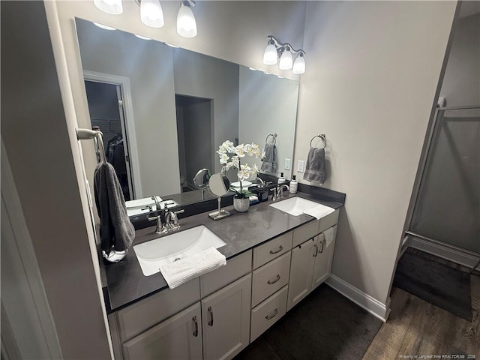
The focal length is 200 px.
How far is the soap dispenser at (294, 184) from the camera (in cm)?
203.9
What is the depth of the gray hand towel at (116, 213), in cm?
80.4
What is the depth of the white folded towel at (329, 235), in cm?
172.2
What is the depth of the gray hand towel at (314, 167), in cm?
182.0
